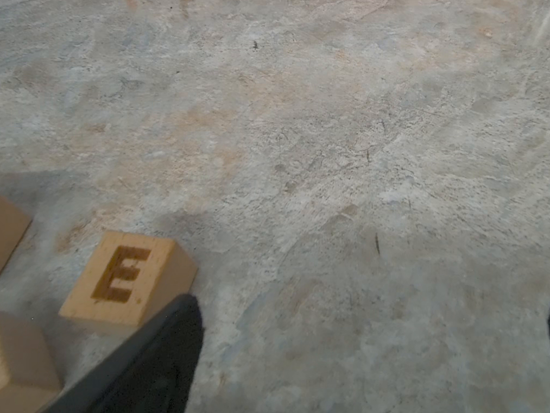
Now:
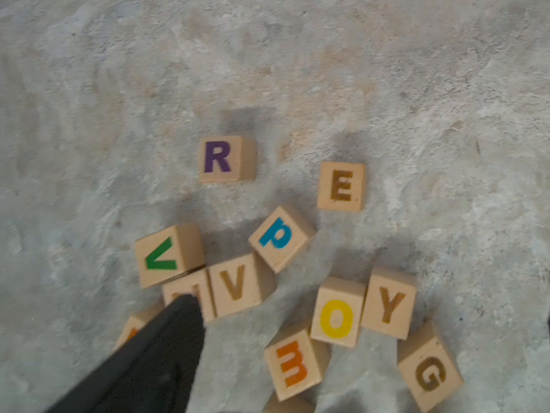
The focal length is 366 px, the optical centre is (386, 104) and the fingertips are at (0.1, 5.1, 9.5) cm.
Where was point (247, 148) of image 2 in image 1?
out of view
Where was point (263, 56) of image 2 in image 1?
[102, 112]
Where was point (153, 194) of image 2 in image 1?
out of view
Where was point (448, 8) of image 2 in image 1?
[353, 80]
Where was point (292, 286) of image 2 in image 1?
out of view
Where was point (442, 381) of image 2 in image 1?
out of view
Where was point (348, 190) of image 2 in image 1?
[131, 282]
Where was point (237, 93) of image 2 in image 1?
[41, 152]
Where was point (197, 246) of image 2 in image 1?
out of view
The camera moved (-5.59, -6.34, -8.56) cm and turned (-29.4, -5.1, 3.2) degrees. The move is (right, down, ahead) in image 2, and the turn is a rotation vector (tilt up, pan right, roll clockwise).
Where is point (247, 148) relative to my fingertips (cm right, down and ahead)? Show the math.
Same point in image 1: out of view, so can't triangulate
Estimated depth ~ 26.5 cm
Right of the camera ~ -10.0 cm
Down from the camera ~ 2.9 cm
Offset = (right, down, depth) - fingertips = (-10.0, 2.9, 26.5) - (0.1, 5.1, 9.5) = (-10.1, -2.2, 17.0) cm
Would closing now pinch that exact spot? no
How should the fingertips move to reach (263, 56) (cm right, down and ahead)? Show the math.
Same point in image 1: (102, 112)
Lens distortion: small
With the camera's turn undone = (102, 112) rotated by (29.4, 5.1, -3.2) degrees = (118, -68)
Shift in x = 118 - 263 = -145 px
Pixels from centre = 118 - 386 = -268 px
Depth = (focal length * move right - pixels from centre * move ahead) / shift = (366 * (-5.59) - (-268) * (-8.56)) / (-145) = (-2045.94 - 2294.08) / (-145) = -4340.02 / (-145) = 29.9 cm
Right of the camera ~ -10.0 cm
Down from the camera ~ -3.7 cm
Offset = (right, down, depth) - fingertips = (-10.0, -3.7, 29.9) - (0.1, 5.1, 9.5) = (-10.1, -8.8, 20.4) cm
Would closing now pinch that exact spot? no
